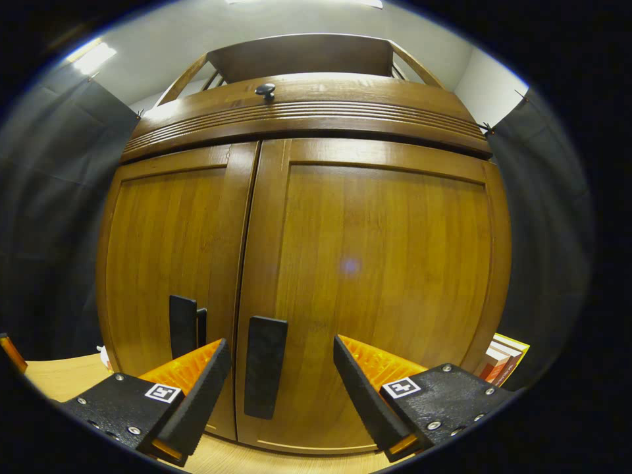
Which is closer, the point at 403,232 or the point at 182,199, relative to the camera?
the point at 403,232

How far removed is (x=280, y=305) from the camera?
19.2 cm

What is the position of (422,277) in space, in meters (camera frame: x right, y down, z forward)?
(0.103, 0.042, 0.179)

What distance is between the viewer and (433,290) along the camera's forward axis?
0.175 meters

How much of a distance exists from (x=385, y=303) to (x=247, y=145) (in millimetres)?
246

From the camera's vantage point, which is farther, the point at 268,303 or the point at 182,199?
the point at 182,199

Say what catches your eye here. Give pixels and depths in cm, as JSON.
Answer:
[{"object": "double-door shoe cabinet", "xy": [309, 263], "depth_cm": 19.4}]

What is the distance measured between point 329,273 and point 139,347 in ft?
1.034

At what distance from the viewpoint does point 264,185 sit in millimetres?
209

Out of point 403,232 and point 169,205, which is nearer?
point 403,232

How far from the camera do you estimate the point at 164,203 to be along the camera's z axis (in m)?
0.223

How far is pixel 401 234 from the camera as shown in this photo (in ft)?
0.614

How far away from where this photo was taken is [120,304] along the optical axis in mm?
201

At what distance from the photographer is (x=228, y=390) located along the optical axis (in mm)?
182

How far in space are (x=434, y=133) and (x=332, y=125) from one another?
12.6 cm

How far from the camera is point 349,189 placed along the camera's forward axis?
7.84 inches

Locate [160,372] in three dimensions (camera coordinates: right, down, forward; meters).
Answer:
(-0.081, 0.087, 0.068)

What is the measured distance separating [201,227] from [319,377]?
233 millimetres
